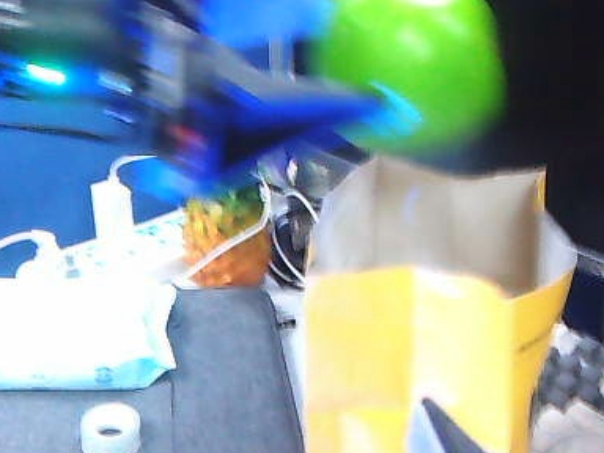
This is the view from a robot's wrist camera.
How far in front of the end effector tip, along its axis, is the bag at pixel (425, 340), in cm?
14.7 centimetres more.
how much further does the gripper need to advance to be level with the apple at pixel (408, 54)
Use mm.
It's 205 millimetres.
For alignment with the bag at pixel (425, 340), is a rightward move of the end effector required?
yep
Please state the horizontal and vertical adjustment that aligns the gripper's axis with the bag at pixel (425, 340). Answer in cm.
Go 9.7 centimetres right and 14.6 centimetres down.
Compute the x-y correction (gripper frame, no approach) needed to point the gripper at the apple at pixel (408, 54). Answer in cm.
Go 8.8 centimetres right and 4.3 centimetres down.
